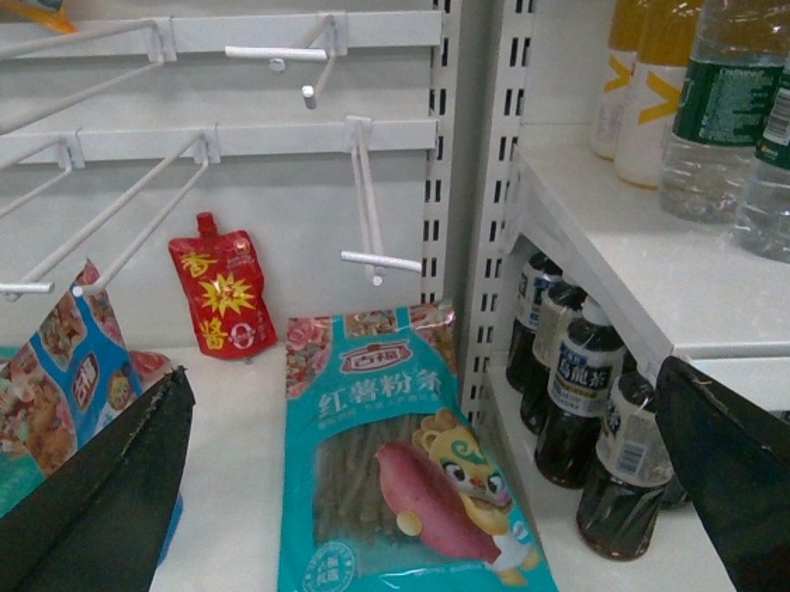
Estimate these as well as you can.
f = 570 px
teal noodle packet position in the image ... (392, 457)
